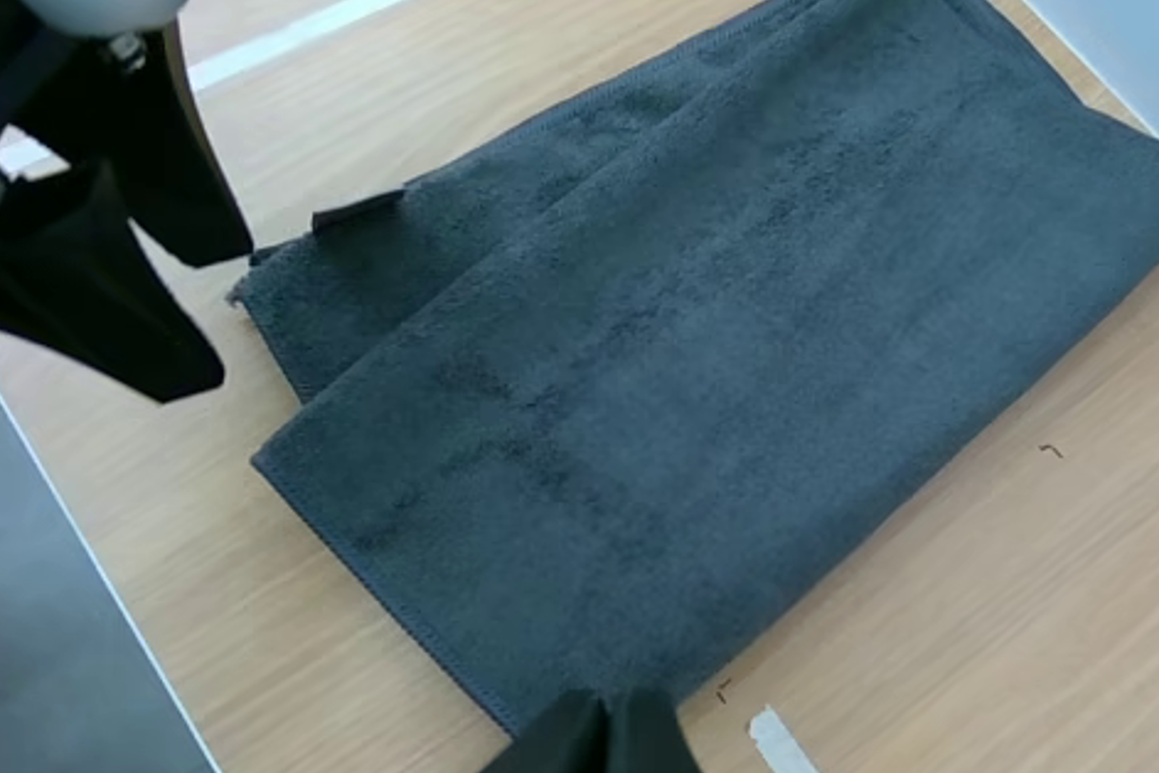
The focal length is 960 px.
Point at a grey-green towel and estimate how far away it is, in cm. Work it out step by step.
Pixel: (621, 375)
Edges: (542, 116), (897, 505)
Span in pixels = √((897 − 542)² + (505 − 116)²) = 527 px
True span ≈ 21.0 cm
Depth = focal length × true span ÷ span in pixels = 960 × 21.0 ÷ 527 = 38.3 cm
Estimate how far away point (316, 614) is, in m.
0.311
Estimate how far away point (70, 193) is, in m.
0.210
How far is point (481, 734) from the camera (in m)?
0.305
